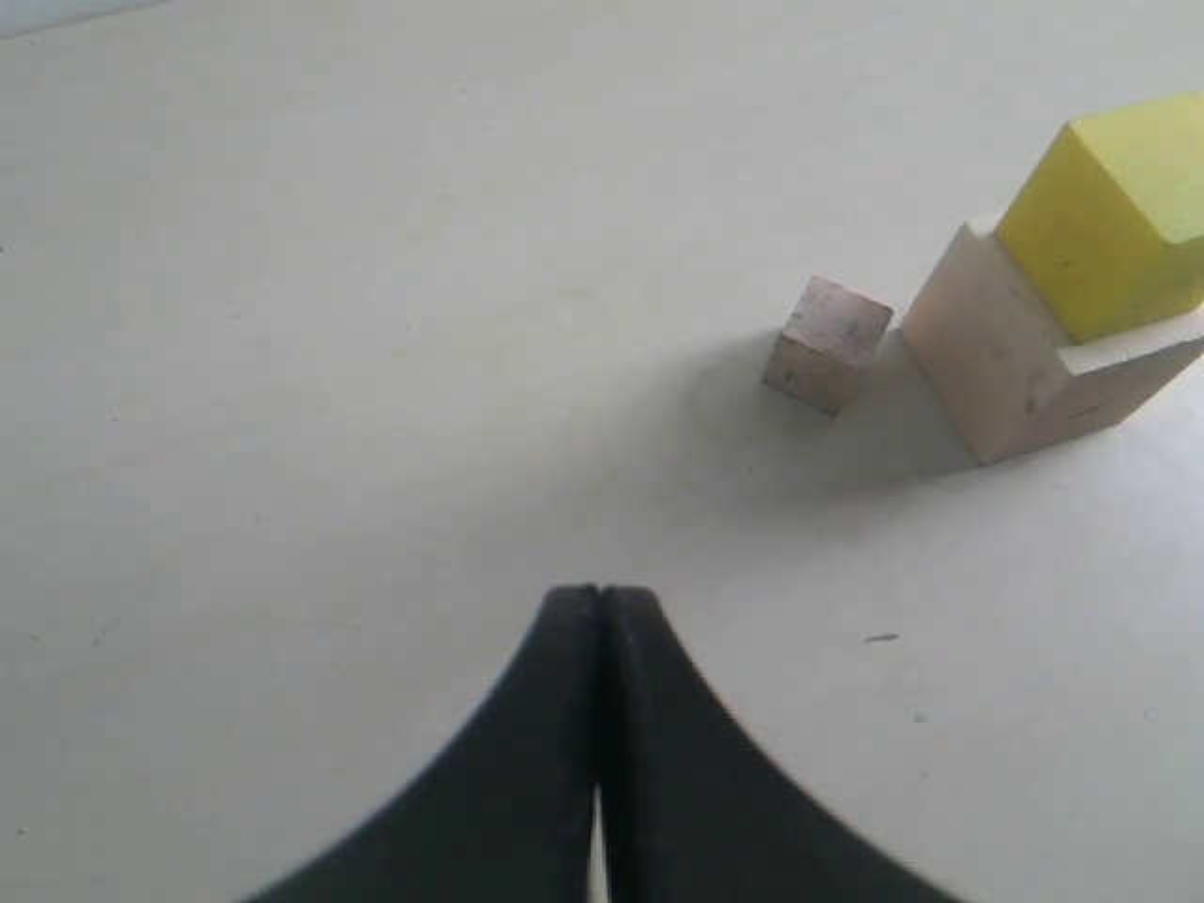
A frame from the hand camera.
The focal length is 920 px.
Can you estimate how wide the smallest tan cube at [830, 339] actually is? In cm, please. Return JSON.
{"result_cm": 3.8}
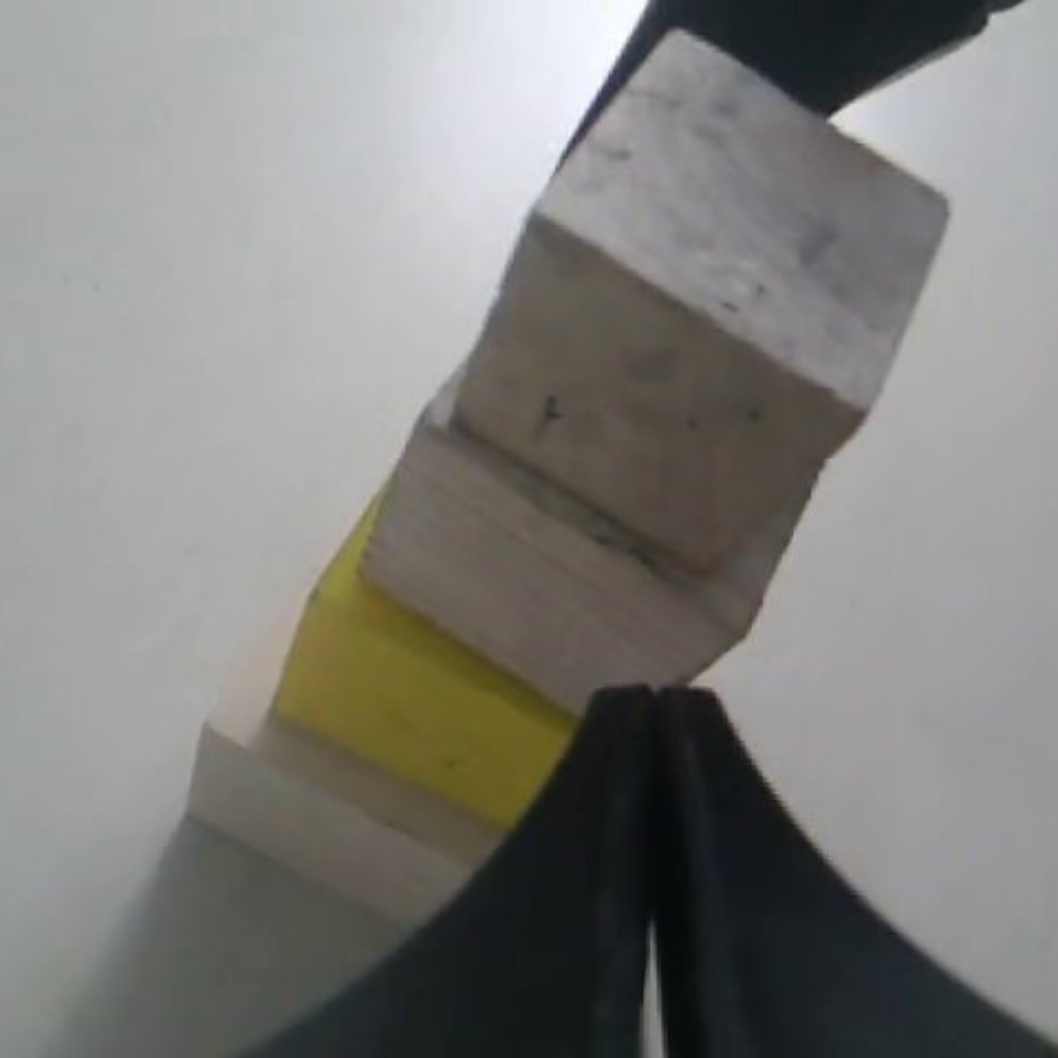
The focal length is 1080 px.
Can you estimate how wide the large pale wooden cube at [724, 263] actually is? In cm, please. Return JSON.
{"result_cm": 3.7}
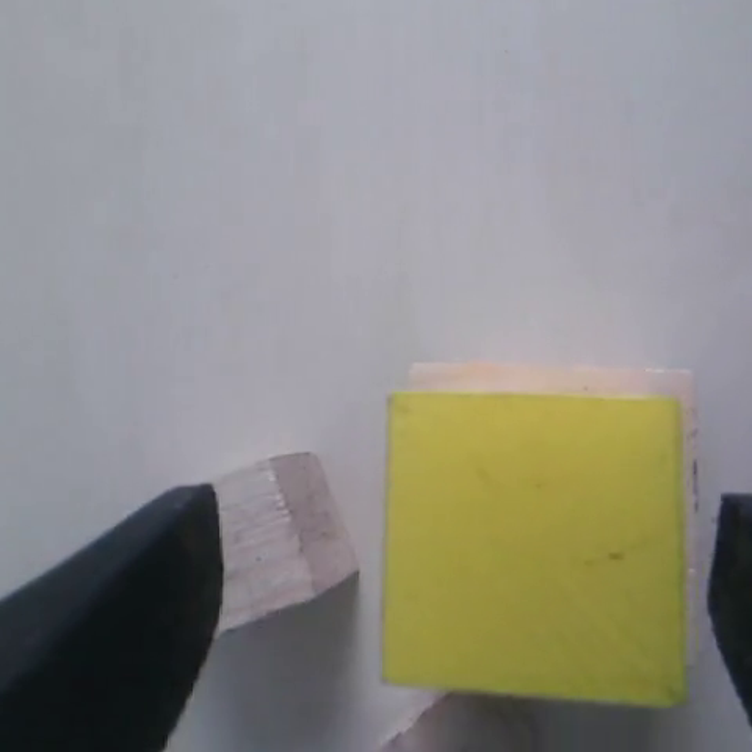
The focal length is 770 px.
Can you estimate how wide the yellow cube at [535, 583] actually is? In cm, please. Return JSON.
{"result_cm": 5.8}
